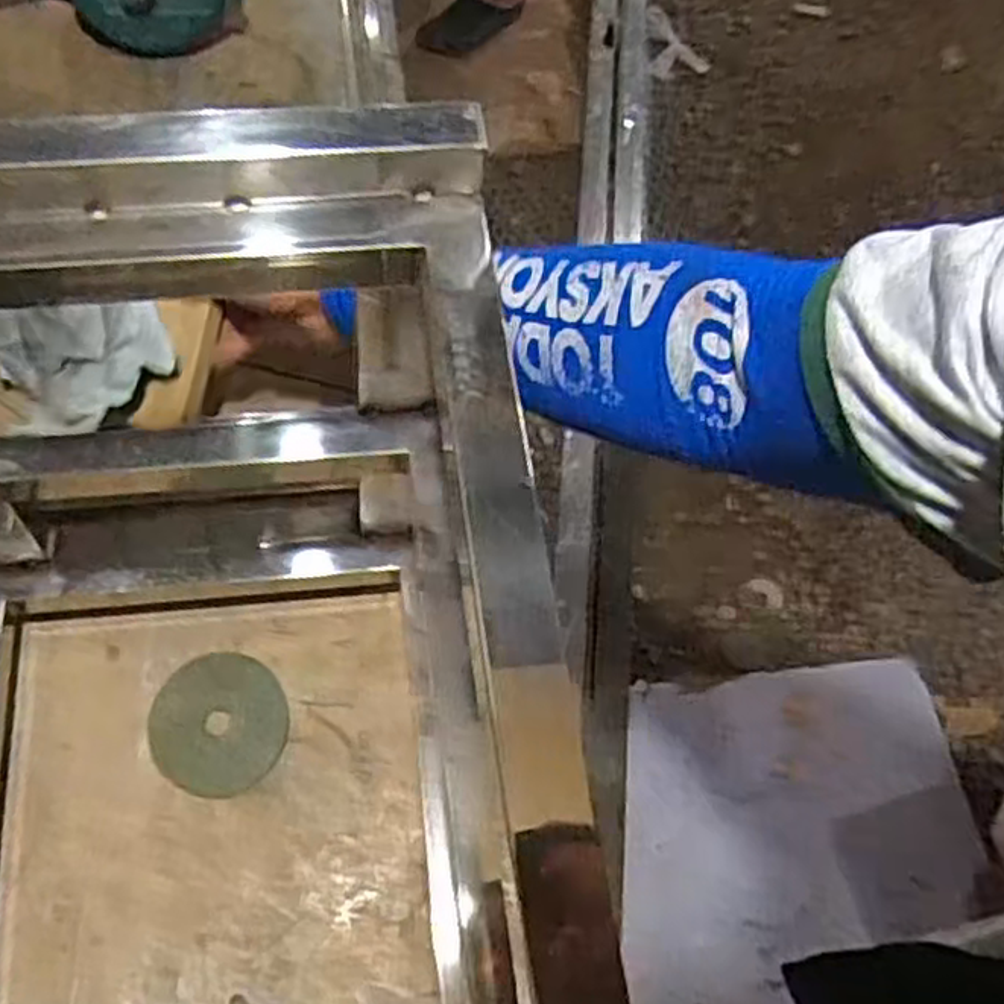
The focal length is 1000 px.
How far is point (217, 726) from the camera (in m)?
0.641
